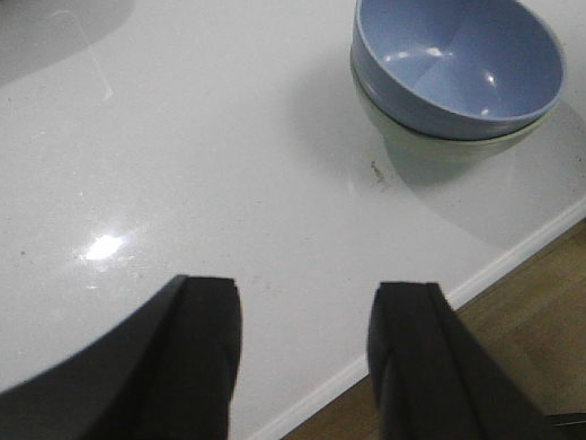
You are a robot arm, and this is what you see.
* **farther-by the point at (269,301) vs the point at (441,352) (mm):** 243
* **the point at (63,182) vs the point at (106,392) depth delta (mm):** 304
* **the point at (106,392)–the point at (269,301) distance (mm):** 260
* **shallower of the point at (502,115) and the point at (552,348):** point at (502,115)
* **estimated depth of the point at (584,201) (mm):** 354
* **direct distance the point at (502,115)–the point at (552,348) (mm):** 797
